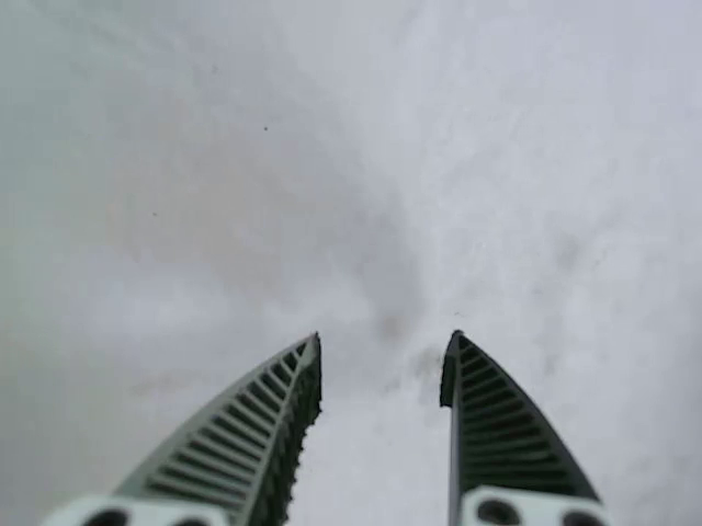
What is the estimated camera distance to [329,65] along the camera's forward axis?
0.122 metres

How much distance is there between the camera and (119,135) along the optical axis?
0.412ft

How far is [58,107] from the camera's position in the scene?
12.4 centimetres

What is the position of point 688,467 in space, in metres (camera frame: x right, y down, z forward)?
(0.098, 0.059, 0.143)

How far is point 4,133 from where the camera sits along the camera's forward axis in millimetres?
126

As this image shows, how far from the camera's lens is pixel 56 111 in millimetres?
124

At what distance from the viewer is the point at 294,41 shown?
121mm

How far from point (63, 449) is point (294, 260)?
8.7cm

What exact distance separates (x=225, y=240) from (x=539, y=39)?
93 mm

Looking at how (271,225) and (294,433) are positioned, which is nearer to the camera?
(294,433)

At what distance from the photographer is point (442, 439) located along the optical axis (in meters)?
0.141

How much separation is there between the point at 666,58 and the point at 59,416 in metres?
0.186

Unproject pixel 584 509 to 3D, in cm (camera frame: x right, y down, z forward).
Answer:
(3.4, 3.5, 7.2)

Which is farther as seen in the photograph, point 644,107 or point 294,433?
point 644,107

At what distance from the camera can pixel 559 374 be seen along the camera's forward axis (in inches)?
5.42

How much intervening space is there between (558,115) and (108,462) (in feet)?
0.509

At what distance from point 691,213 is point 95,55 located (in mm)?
156

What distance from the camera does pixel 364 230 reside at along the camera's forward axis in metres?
0.130

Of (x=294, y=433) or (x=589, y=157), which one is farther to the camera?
(x=589, y=157)

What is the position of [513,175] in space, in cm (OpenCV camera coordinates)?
(4.2, -2.3, 12.7)
